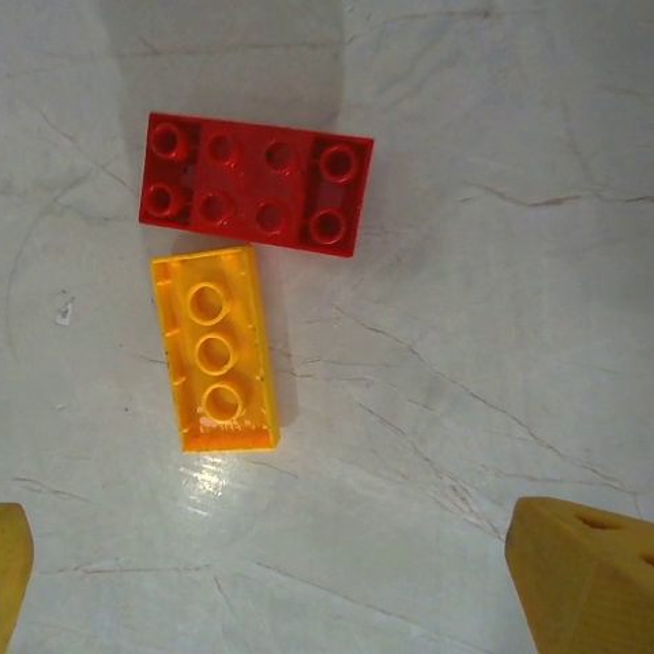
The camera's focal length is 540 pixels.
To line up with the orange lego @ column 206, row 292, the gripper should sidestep left.
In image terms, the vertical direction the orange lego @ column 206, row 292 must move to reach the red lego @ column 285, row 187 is up.
